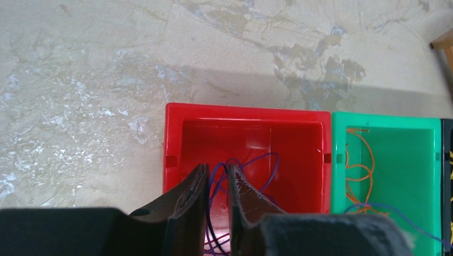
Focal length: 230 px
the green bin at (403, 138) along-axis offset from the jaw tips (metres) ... 0.065
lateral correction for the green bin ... right
